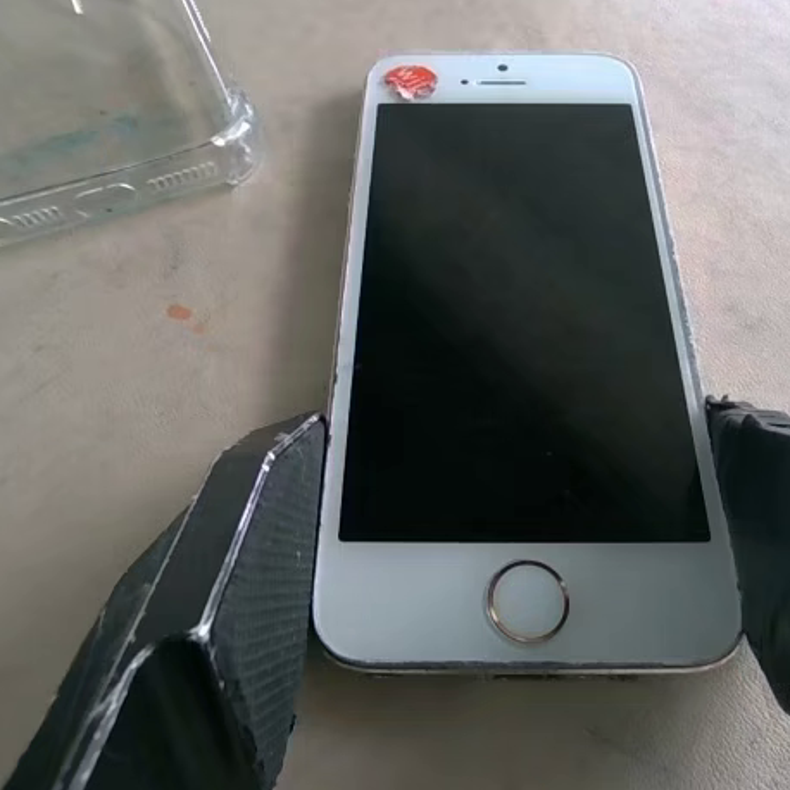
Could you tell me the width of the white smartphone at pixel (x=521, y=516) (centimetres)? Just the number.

5.5

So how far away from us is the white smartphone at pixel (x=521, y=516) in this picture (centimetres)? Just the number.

9.3

